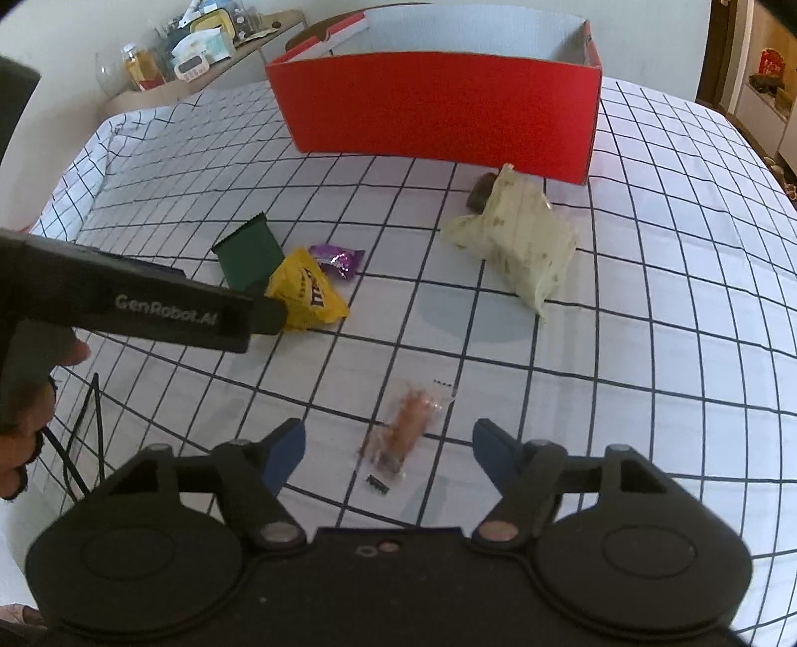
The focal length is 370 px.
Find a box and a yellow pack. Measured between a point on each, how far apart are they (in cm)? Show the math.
Box: pixel (474, 84), depth ≈ 21.0 cm
Yellow pack: pixel (300, 284), depth ≈ 20.3 cm
Offset across the image ≈ 18.4 cm
Depth offset = 21.0 − 20.3 = 0.7 cm
Total distance = √(offset across the image² + depth offset²) = √(18.4² + 0.7²) = 18.4 cm
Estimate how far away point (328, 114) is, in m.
0.285
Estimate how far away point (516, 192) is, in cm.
19.8
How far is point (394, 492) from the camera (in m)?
0.173
